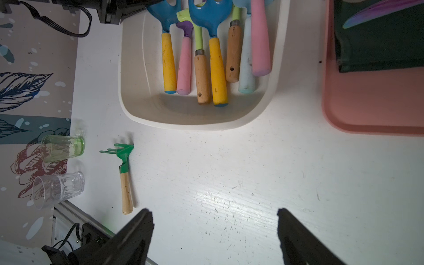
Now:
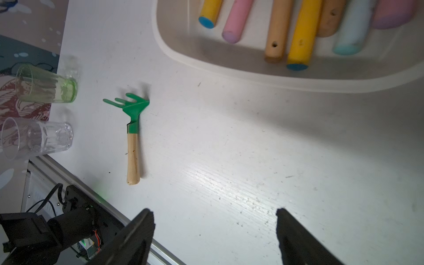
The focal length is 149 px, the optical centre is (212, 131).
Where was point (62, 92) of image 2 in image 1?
[74, 149]
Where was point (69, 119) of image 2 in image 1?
[81, 168]
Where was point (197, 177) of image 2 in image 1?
[173, 200]
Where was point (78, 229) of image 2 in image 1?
[92, 260]
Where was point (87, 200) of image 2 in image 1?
[98, 233]
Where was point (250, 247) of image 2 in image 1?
[218, 251]
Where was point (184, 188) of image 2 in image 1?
[165, 210]
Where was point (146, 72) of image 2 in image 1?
[129, 123]
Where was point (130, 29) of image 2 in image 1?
[116, 94]
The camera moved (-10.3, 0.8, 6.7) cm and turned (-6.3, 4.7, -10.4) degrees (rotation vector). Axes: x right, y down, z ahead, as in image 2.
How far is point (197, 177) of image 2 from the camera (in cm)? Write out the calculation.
Same point in image 1: (173, 200)
Lens distortion: small, but non-square pixels can throw off triangulation
Depth: about 25.2 cm
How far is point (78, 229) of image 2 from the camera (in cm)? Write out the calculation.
Same point in image 1: (92, 260)
Lens distortion: small, but non-square pixels can throw off triangulation
Depth: about 30.1 cm
